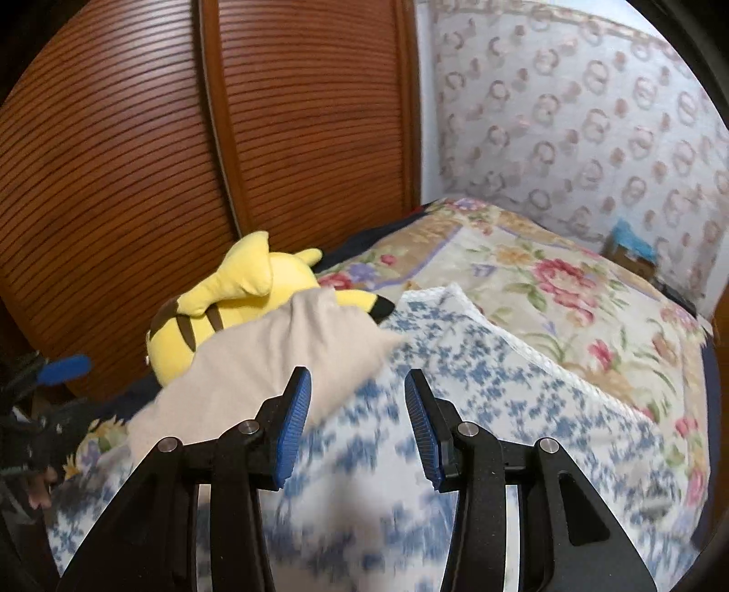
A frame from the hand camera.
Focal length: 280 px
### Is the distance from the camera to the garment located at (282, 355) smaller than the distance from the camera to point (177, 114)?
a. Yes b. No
a

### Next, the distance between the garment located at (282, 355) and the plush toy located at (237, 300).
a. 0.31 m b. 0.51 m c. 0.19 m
a

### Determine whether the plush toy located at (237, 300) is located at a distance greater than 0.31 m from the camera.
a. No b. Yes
b

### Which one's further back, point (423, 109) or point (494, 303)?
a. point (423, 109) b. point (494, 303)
a

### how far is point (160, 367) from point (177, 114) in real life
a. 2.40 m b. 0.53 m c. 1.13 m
b

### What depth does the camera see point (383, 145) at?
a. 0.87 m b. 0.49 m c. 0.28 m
a

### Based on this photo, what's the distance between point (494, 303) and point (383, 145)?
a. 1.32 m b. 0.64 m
b

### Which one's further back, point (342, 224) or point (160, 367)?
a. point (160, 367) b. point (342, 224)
b

